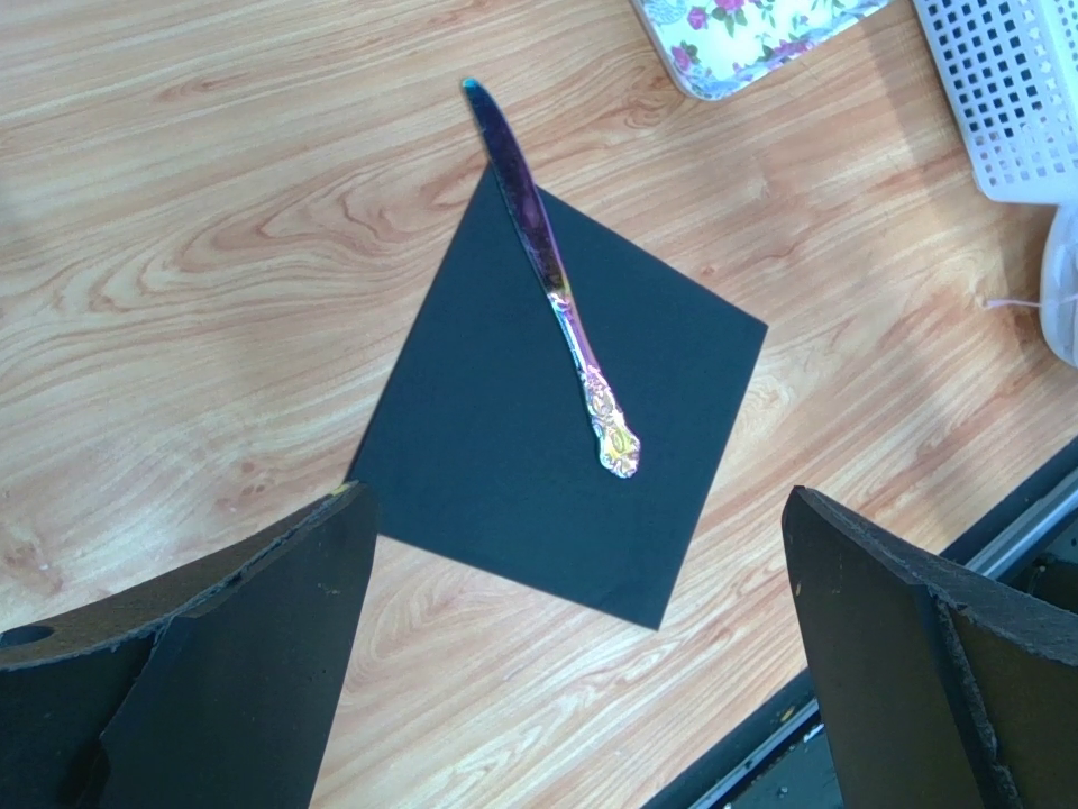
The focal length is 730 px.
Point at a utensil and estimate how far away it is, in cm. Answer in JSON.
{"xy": [620, 447], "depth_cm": 41.7}
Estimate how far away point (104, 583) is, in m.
0.314
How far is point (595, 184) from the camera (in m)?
0.411
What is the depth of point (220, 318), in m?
0.332
